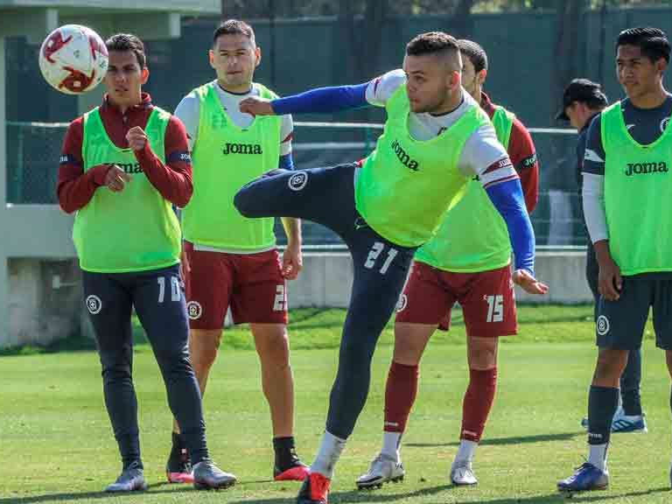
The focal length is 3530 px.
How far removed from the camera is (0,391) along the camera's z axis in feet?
101

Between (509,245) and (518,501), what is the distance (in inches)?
120

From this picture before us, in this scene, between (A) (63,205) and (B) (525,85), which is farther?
(B) (525,85)

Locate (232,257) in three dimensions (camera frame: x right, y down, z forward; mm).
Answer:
(-556, 30, 18938)

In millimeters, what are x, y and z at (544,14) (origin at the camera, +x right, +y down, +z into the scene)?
(3470, -3950, 58747)

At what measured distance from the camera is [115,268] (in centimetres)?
1744

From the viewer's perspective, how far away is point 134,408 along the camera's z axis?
17.7 metres

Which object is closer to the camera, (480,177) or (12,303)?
(480,177)

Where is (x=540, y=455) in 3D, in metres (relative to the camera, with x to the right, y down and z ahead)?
(1.19, 1.19, 20.64)

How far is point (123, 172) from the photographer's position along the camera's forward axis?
17095 mm

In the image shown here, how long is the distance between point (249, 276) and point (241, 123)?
82cm

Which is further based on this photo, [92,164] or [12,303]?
[12,303]

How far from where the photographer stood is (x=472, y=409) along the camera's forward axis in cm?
1858

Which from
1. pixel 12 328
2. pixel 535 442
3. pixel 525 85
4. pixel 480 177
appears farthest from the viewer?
pixel 525 85

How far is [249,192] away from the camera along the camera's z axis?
16157 mm

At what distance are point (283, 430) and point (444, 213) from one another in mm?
2675

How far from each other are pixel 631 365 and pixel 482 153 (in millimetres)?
8679

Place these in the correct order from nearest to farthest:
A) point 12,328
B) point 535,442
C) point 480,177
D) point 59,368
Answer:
point 480,177 → point 535,442 → point 59,368 → point 12,328

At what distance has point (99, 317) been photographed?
57.4ft

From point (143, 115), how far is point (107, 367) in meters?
1.27

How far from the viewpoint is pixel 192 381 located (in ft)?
57.4

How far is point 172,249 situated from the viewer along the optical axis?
1759 centimetres

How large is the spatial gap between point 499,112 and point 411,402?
1.82 meters
